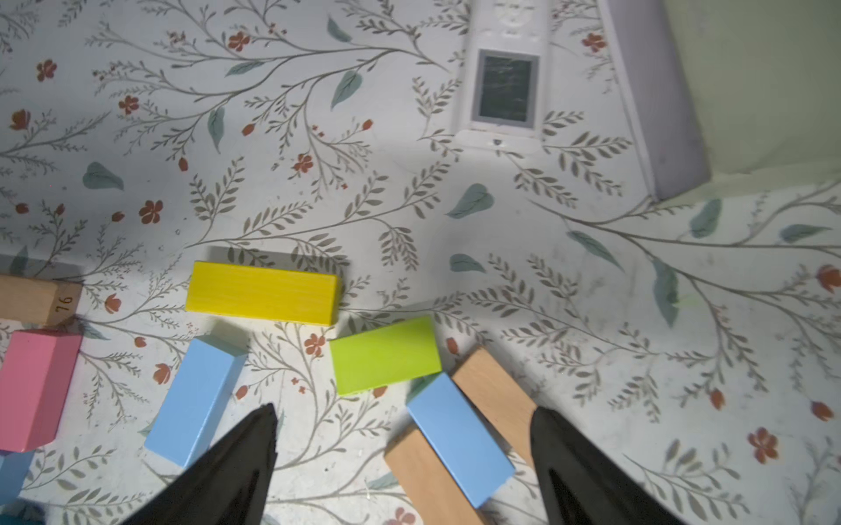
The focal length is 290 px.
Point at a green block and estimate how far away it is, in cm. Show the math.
Location: (385, 354)
Edge pixels: (334, 369), (436, 343)
Size in the image = sqrt((436 - 334)^2 + (369 - 343)^2) = 105 px
Actual size ≈ 6.0 cm
Distance = focal length * actual size / size in the image = 290 * 6.0 / 105 = 16.6 cm
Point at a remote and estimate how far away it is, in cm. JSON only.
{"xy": [502, 82], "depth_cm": 19.0}
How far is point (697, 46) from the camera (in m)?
0.162
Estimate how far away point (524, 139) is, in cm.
18.6
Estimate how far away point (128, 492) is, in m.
0.174
